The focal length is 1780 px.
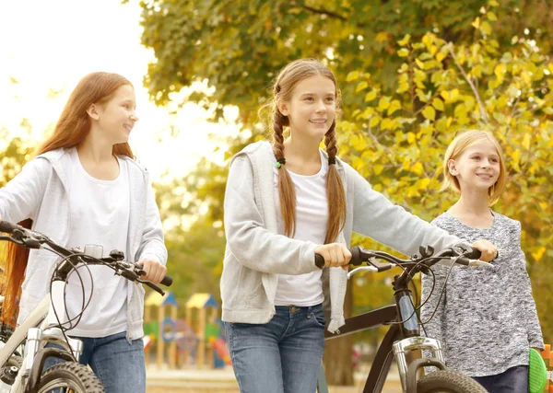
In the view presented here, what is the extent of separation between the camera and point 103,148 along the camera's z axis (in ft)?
26.1

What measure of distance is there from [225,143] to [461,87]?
11.1m

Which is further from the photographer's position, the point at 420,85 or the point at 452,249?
the point at 420,85

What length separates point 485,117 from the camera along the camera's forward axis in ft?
48.7

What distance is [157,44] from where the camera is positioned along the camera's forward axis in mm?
24668

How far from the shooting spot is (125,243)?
7.79m

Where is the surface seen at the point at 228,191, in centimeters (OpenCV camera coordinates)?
(-20, -2, 731)

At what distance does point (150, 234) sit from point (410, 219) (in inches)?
45.7

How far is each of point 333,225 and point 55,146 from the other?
1316mm

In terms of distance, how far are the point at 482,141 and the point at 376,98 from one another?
12.1 metres

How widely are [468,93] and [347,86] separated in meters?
3.36

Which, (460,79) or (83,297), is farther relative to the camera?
(460,79)

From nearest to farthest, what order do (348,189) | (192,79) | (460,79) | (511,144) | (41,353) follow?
(41,353)
(348,189)
(511,144)
(460,79)
(192,79)

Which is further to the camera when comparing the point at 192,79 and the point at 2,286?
the point at 192,79

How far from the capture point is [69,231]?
752 centimetres

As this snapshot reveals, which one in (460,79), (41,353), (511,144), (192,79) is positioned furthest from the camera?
(192,79)

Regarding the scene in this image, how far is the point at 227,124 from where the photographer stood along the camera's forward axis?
25550 mm

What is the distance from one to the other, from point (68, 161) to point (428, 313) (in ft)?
6.82

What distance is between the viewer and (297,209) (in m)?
7.39

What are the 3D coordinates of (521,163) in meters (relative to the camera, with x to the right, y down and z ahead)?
(1.98, -0.27, 14.38)

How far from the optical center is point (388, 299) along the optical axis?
6253cm

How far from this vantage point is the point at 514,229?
9227 mm

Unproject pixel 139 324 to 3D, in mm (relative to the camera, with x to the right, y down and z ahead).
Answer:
(-593, 555, 7706)
